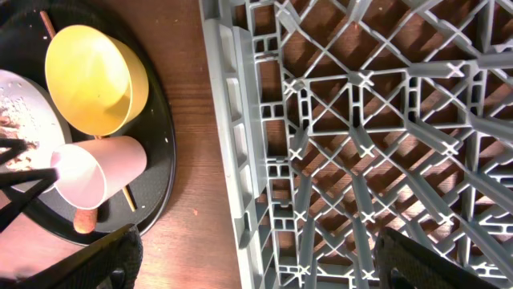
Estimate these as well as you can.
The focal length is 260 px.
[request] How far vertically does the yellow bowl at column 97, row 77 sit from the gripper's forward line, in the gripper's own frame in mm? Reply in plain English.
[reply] About 9 millimeters up.
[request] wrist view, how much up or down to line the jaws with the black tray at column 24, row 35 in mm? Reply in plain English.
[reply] Approximately 59 millimeters up.
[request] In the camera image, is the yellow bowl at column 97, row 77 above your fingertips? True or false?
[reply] True.
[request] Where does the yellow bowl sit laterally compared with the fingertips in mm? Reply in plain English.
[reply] Roughly 209 millimeters left.
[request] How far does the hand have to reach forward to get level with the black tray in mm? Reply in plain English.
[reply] 310 millimeters.
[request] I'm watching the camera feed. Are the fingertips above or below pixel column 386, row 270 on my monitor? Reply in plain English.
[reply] In the frame, the fingertips are above pixel column 386, row 270.
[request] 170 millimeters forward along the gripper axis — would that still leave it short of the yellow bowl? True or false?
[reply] true
